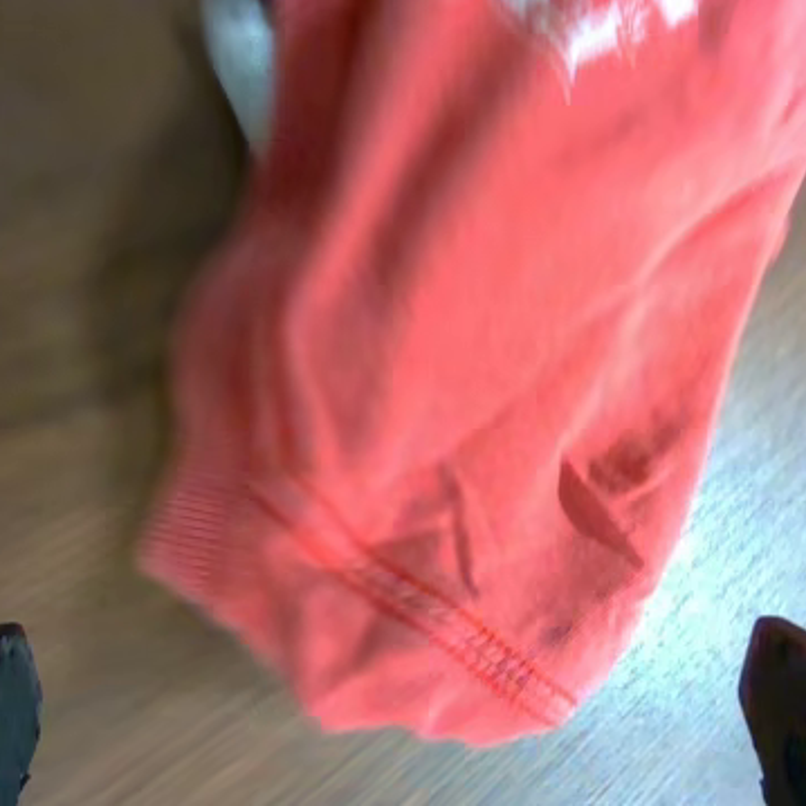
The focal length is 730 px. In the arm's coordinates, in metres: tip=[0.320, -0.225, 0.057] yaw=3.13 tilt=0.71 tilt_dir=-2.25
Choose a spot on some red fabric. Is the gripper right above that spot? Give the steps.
Red fabric: at (465, 315)
Spot straight below the gripper: (271, 601)
Error right in the picture ≈ 0.036 m
Error up in the picture ≈ 0.055 m
Picture right, in the arm's axes = (cos(yaw), sin(yaw)) = (cos(3.13), sin(3.13)) = (-1.000, 0.012)
Picture up, in the arm's axes = (-sin(yaw), cos(yaw)) = (-0.012, -1.000)
Move = error right · picture right + error up · picture up = 0.036 · (-1.000, 0.012) + 0.055 · (-0.012, -1.000) = (-0.037, -0.055) m
Target = tip + move = (0.320, -0.225) + (-0.037, -0.055) = (0.283, -0.280) m
Distance to move = √((-0.037)² + (-0.055)²) = 0.066 m
Lined up (within 0.02 m)? 0.066 ≥ 0.02, so no
